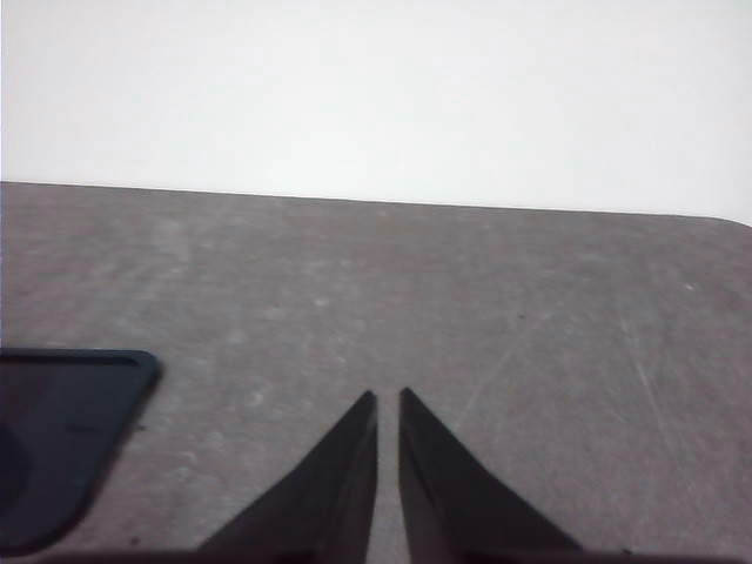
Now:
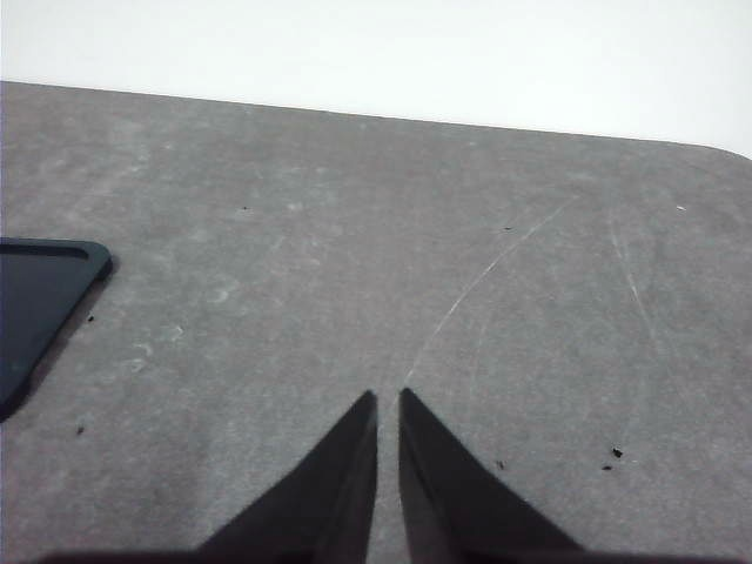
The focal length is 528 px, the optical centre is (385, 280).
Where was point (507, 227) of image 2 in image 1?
[520, 315]
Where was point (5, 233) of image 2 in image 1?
[63, 343]
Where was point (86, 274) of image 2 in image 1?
[137, 383]
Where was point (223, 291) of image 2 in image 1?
[259, 395]
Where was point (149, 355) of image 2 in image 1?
[194, 463]
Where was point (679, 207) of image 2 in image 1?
[688, 286]
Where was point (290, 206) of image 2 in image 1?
[318, 302]
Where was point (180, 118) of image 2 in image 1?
[216, 215]
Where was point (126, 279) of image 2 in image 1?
[171, 385]
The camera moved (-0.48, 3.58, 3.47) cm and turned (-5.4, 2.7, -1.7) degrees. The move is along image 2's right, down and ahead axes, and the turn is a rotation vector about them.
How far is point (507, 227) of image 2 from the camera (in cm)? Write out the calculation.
Match in image 1: (520, 315)
Lens distortion: small
Corrected for the turn = (520, 315) rotated by (5.4, -2.7, 1.7) degrees = (493, 269)
Shift in y = 269 - 227 = 42 px
Pixels from centre = 269 - 280 = -11 px
Depth = (focal length × move down - pixels from centre × move ahead) / shift = (528 × 3.58 - (-11) × 3.47) / 42 = (1890.24 - (-38.17)) / 42 = 1928.41 / 42 = 45.9 cm
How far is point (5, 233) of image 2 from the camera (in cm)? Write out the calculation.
Match in image 1: (63, 343)
Lens distortion: small
Corrected for the turn = (63, 343) rotated by (5.4, -2.7, 1.7) degrees = (29, 284)
Shift in y = 284 - 233 = 51 px
Pixels from centre = 284 - 280 = 4 px
Depth = (focal length × move down - pixels from centre × move ahead) / shift = (528 × 3.58 - 4 × 3.47) / 51 = (1890.24 - 13.88) / 51 = 1876.36 / 51 = 36.8 cm
